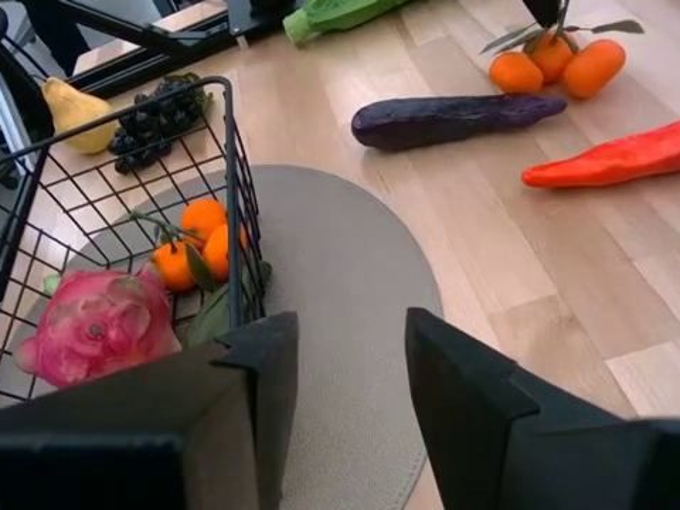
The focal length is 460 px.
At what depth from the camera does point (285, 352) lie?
3.36 inches

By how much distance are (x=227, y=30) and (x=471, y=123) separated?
1.293 ft

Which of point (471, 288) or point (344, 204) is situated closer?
point (471, 288)

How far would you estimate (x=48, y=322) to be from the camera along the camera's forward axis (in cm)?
26.0

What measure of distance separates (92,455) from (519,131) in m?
0.409

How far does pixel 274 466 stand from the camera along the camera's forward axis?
0.244 ft

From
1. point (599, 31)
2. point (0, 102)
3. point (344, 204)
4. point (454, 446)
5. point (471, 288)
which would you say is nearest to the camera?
point (454, 446)

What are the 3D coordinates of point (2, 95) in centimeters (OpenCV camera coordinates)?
(-44.1, -20.8, 56.5)

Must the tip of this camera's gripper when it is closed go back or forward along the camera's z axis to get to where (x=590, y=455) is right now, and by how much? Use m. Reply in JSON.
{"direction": "back", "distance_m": 0.061}

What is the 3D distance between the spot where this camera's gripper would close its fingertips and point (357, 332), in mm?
211

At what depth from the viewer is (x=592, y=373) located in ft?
0.872

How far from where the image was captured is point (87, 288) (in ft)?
0.894

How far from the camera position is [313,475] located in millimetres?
270

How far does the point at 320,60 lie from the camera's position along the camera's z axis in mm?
536

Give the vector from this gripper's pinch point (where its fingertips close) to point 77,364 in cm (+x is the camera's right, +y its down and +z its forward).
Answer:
(-15.0, 4.3, 13.7)

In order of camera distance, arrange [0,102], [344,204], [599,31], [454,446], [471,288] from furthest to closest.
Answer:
1. [0,102]
2. [599,31]
3. [344,204]
4. [471,288]
5. [454,446]

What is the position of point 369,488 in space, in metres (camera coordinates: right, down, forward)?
(0.016, 0.130, 0.258)

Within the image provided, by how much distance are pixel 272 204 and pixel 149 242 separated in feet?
0.414

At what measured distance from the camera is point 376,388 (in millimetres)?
291

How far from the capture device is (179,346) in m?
0.306

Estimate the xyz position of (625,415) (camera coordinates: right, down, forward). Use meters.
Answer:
(0.148, 0.084, 0.249)

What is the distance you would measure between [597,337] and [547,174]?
118 millimetres

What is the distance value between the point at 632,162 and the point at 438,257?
0.139m

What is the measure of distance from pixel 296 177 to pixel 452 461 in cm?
36.9

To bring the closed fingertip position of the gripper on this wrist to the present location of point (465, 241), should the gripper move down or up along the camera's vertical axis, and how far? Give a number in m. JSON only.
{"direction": "up", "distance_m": 0.028}

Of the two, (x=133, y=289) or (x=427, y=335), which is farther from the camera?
(x=133, y=289)

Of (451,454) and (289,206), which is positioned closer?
(451,454)
